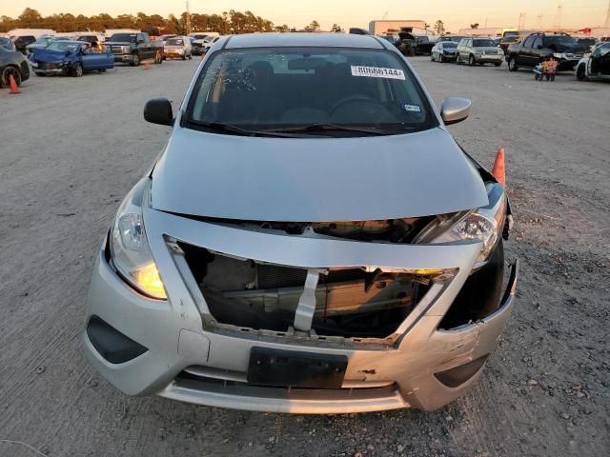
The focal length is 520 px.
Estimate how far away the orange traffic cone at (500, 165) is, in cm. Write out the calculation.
Edges: (501, 147), (501, 184)
Actual size ≈ 37.6 cm
Apparent size = 184 - 147 = 37 px
Depth = focal length * actual size / apparent size = 520 * 37.6 / 37 = 528.4 cm
